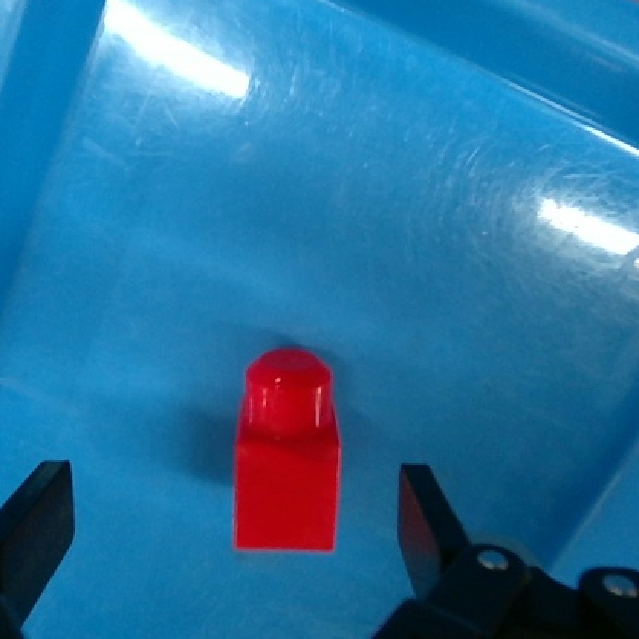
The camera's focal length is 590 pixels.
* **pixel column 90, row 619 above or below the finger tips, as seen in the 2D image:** Below
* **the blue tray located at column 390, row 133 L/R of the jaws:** Right
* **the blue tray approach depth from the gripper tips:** 2.0 centimetres
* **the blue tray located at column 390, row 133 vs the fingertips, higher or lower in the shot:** Higher
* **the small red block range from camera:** 16.8 centimetres
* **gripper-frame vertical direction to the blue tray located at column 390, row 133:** Up
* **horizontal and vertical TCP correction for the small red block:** 1.5 centimetres to the right, 1.2 centimetres up
